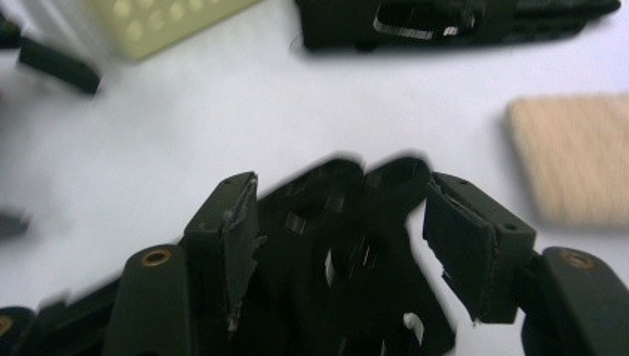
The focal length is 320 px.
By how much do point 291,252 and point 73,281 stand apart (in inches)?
4.22

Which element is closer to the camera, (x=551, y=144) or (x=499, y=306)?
(x=499, y=306)

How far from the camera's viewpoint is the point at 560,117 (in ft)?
0.528

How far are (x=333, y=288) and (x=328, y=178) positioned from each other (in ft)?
0.165

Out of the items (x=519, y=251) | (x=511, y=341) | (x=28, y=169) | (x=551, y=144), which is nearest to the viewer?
(x=519, y=251)

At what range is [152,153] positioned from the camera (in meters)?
0.184

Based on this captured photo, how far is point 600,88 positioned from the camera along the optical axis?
0.649 feet

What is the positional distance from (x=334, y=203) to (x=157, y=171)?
0.102m

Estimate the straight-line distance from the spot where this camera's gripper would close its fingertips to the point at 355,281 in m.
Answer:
0.038

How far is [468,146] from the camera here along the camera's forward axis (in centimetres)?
17.9

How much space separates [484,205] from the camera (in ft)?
0.261

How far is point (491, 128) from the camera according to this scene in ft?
0.606

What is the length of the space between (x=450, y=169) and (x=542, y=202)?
4.4 cm

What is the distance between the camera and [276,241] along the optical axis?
0.413ft

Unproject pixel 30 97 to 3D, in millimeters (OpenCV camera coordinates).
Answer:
(-185, -53, 209)

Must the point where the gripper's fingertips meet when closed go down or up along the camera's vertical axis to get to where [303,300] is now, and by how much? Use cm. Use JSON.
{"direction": "down", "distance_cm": 4.0}

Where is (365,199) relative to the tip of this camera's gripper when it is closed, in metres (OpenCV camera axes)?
(0.014, 0.003, 0.033)

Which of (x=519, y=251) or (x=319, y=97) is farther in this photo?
(x=319, y=97)

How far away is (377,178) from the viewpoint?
0.498 feet

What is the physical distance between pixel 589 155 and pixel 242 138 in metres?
0.174

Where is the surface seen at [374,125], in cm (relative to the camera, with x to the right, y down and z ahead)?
(3.5, -3.1, 18.9)

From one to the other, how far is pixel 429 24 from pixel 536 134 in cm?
9.8

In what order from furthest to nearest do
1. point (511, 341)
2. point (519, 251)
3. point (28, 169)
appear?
point (28, 169) > point (511, 341) > point (519, 251)

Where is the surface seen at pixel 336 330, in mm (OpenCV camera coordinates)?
(8, 56, 118)

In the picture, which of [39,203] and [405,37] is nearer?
[39,203]

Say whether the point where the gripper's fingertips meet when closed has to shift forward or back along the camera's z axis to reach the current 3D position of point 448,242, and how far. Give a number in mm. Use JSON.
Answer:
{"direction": "back", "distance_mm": 25}

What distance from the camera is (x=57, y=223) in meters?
0.164
